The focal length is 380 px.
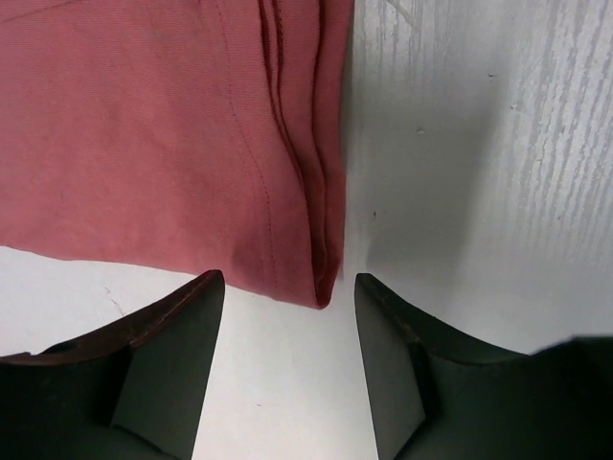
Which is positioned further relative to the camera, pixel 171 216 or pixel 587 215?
pixel 171 216

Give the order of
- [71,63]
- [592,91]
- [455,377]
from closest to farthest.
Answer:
[455,377] → [592,91] → [71,63]

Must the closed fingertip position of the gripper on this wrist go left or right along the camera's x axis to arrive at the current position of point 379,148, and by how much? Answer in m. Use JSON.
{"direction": "right", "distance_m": 0.033}

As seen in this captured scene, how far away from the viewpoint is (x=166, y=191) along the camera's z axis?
17.3cm

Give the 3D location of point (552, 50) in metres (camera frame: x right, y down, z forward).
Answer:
(0.068, -0.050, 0.100)

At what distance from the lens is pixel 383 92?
0.398ft

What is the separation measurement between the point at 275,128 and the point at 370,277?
0.063 m

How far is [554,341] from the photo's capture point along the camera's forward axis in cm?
14.3

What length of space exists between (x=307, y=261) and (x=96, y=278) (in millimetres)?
161

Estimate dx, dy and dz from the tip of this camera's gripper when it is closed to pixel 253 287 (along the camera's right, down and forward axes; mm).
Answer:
(-18, 7, 27)

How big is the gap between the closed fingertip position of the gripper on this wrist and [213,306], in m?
0.031

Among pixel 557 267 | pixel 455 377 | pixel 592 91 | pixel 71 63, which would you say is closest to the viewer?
pixel 455 377

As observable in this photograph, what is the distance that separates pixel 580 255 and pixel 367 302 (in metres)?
0.074

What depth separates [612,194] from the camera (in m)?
0.112

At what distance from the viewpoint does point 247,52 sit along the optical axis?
0.127m

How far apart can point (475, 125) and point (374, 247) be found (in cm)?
5.9

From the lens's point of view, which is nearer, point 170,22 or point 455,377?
point 455,377

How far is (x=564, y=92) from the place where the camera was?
104mm

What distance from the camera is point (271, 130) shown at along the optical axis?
136 millimetres

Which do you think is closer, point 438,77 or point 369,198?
point 438,77

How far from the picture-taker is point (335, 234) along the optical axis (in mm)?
153

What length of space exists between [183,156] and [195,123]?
1.8cm

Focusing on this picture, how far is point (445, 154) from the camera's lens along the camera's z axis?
0.407 ft

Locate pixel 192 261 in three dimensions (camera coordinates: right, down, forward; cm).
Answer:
(-5.6, 1.3, 19.0)

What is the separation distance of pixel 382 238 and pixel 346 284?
30 millimetres

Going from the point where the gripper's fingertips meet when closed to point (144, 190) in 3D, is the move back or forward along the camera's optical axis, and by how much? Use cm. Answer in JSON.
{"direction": "forward", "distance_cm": 2.9}

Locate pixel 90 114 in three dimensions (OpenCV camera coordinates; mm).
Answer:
(-96, -55, 168)
